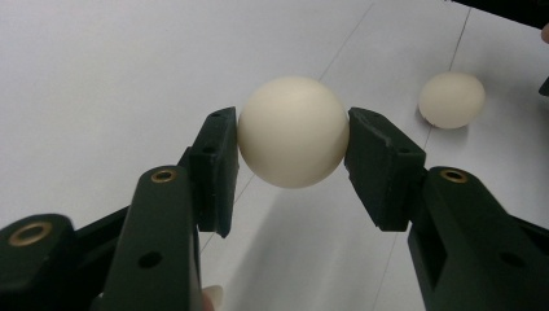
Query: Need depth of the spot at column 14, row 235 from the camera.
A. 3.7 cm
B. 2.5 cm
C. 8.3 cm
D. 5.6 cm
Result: D.
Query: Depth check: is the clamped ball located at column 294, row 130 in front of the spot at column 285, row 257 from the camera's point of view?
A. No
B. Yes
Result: B.
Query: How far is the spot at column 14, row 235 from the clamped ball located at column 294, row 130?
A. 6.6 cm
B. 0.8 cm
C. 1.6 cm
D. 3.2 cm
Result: A.
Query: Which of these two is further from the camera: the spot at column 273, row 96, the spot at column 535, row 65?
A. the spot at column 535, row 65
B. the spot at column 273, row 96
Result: A.
